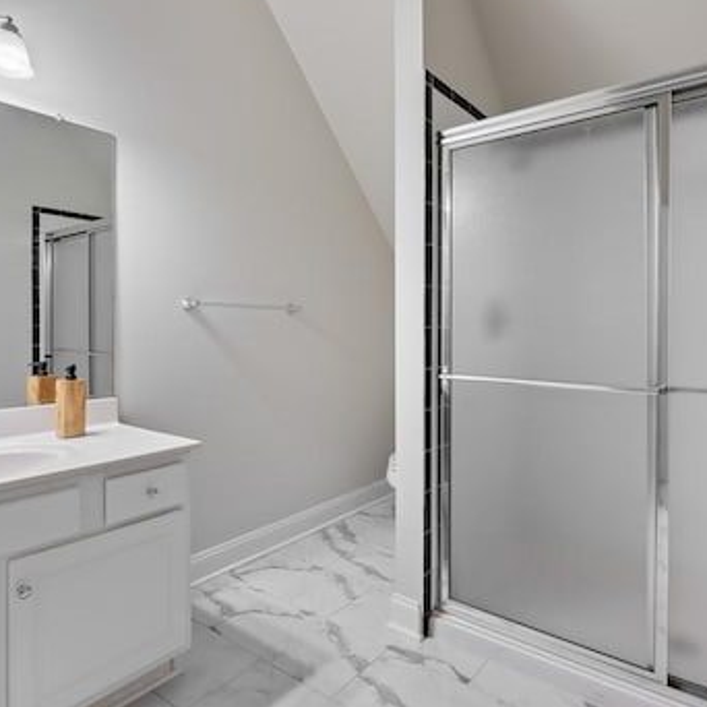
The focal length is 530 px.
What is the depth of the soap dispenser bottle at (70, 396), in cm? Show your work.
Edges: (72, 364), (69, 439)
True size ≈ 24.1 cm
Size in the image = √((72 − 69)² + (439 − 364)²) = 75 px
Distance = focal length × true size / size in the image = 530 × 24.1 / 75 = 170.3 cm
